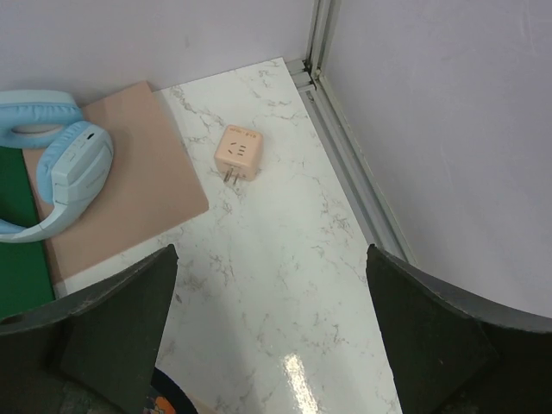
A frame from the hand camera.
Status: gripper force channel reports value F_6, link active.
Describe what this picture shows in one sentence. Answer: Between two dark gripper fingers, a white marbled surface holds a small peach plug adapter, with light blue headphones lying at the left on a brown mat and something green, and pale panels behind and to the right.
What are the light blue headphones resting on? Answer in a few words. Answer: A brown mat and a green surface
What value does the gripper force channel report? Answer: The gripper force channel reports F_6.
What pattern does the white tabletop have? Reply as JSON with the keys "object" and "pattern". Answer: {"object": "white tabletop", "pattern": "marbled with grey veins"}
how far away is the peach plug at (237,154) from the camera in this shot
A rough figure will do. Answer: about 47 centimeters
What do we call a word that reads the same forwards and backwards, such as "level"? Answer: A word like that is called a palindrome.
